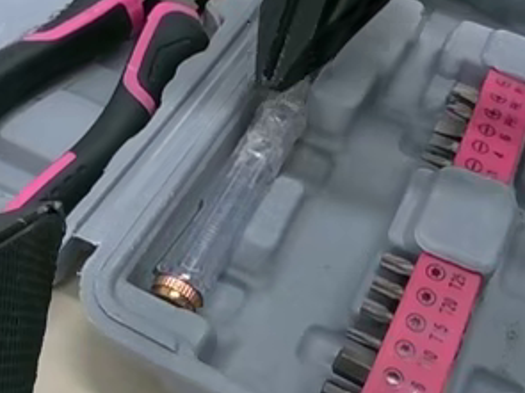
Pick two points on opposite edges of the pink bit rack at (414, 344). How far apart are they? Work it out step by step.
Actual span ≈ 1.6 cm
Edges: (385, 333), (454, 361)
Span in pixels = √((454 − 385)² + (361 − 333)²) = 74 px
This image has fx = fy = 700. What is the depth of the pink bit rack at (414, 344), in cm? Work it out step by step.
Depth = focal length × actual span ÷ span in pixels = 700 × 1.6 ÷ 74 = 15.1 cm
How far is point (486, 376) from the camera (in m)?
0.166
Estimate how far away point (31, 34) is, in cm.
21.4
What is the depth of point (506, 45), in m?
0.223
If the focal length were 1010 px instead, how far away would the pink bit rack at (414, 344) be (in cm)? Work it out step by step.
Depth = focal length × actual span ÷ span in pixels = 1010 × 1.6 ÷ 74 = 21.8 cm
